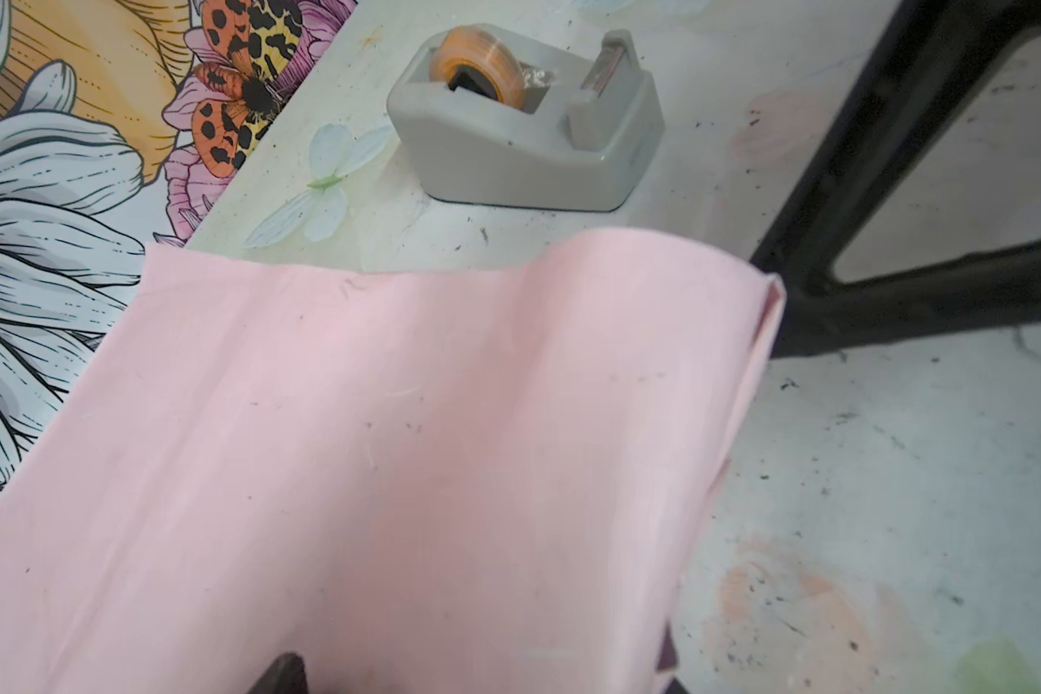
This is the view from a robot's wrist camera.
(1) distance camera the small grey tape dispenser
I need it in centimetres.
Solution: about 21.1 centimeters
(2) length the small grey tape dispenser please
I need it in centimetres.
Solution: about 12.4 centimeters
